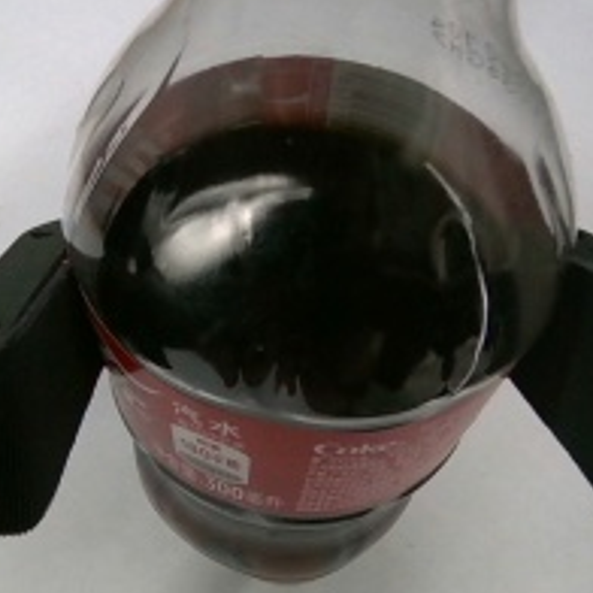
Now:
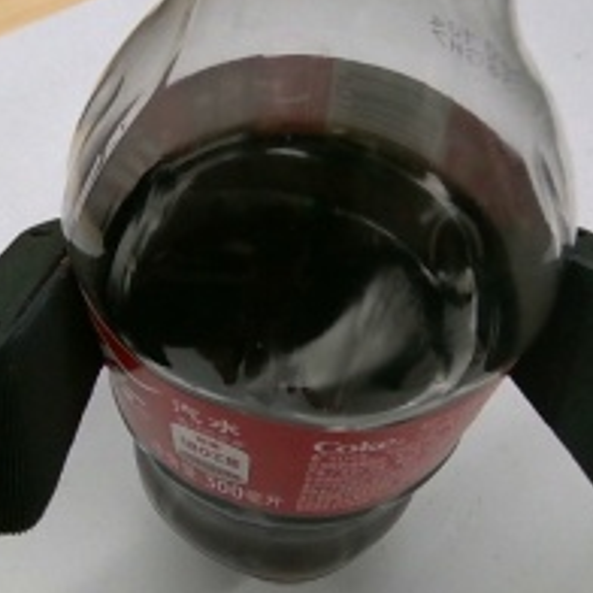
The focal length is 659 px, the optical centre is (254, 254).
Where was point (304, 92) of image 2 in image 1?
moved
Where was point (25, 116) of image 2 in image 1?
out of view
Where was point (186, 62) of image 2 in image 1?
moved
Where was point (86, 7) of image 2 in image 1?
out of view
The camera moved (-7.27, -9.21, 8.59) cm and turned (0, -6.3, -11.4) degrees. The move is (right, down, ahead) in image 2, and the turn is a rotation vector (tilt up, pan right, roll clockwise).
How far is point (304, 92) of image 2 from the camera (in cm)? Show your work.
In image 1: it moved, so can't triangulate
Estimated depth: about 7.0 cm
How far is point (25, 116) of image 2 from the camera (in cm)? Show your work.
In image 1: out of view, so can't triangulate
Estimated depth: about 25.6 cm
